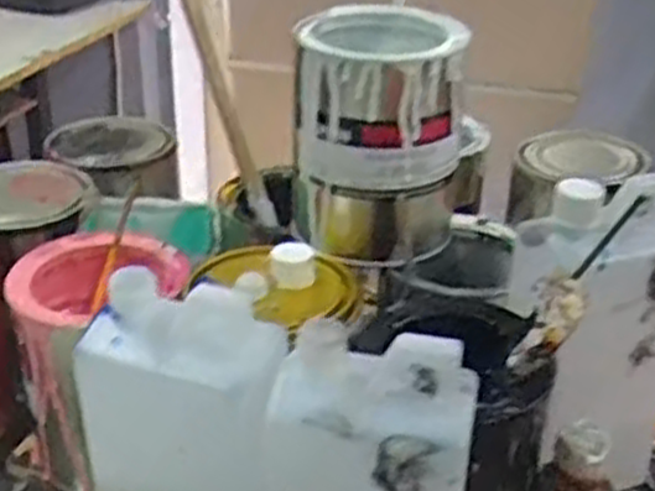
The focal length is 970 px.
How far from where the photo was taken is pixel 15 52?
1804 mm

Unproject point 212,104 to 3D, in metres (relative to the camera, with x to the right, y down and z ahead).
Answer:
(-0.276, -0.338, 2.341)

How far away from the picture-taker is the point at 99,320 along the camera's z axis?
1.594 ft

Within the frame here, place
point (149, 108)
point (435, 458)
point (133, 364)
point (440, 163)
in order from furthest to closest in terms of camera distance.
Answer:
point (149, 108) > point (440, 163) > point (133, 364) > point (435, 458)

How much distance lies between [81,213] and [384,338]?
258mm

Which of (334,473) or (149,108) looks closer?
(334,473)

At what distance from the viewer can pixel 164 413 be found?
47.6 cm

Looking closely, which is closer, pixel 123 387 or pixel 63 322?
pixel 123 387

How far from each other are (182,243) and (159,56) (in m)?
1.585

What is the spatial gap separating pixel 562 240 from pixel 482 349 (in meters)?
0.082

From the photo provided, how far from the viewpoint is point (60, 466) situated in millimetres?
637

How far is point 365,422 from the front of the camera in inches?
17.01

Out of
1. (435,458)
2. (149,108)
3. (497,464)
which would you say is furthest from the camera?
(149,108)

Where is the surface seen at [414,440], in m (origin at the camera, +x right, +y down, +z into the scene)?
(0.038, 0.087, 0.427)

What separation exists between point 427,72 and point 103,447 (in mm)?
276

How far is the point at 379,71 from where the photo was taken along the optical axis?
1.835 feet

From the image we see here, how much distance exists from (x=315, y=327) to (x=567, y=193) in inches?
7.12

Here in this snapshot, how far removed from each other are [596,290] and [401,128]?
0.484ft

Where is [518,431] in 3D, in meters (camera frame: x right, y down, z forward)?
(0.105, 0.102, 0.527)

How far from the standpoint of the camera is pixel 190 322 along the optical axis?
477 mm

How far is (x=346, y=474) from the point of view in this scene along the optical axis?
44.5 cm

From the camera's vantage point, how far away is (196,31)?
2231 millimetres
